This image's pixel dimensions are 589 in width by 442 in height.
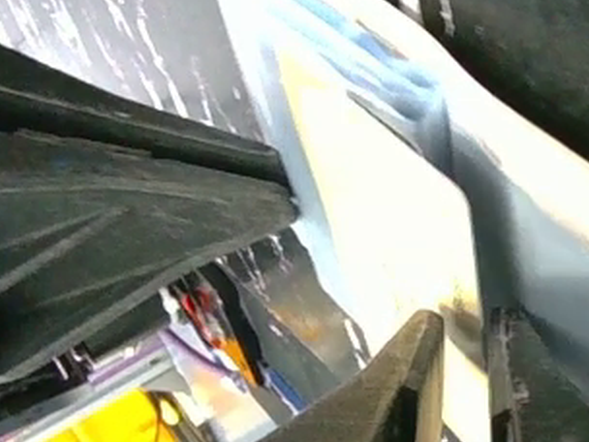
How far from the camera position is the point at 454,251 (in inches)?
5.69

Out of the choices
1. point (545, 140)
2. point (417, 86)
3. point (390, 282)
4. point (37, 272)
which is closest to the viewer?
point (545, 140)

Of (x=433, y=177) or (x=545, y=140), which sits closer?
(x=545, y=140)

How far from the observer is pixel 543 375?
10.3 centimetres

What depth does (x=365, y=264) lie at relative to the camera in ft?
0.611

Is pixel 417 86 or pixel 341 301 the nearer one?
pixel 417 86

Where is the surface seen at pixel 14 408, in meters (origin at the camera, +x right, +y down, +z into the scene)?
(-0.127, 0.088, 0.438)

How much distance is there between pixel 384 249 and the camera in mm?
171

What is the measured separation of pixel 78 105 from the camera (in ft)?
0.620

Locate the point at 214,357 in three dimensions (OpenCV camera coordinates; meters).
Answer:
(-0.048, 0.089, 0.576)

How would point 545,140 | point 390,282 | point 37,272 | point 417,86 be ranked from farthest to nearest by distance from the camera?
point 37,272
point 390,282
point 417,86
point 545,140

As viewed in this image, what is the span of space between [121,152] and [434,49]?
3.06 inches

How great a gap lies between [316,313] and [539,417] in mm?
204

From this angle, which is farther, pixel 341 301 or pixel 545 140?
pixel 341 301

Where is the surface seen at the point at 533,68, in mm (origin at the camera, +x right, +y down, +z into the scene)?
(34, -22, 117)

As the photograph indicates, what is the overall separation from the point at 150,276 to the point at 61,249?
22 millimetres

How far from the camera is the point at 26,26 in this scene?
1.837ft

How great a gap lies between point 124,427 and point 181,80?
726 millimetres

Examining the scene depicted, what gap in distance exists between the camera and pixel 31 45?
57.6cm

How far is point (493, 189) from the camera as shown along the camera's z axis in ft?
0.438

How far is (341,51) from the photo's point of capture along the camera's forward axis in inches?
6.00

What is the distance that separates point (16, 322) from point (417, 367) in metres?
0.113

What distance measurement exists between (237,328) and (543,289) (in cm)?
30.6
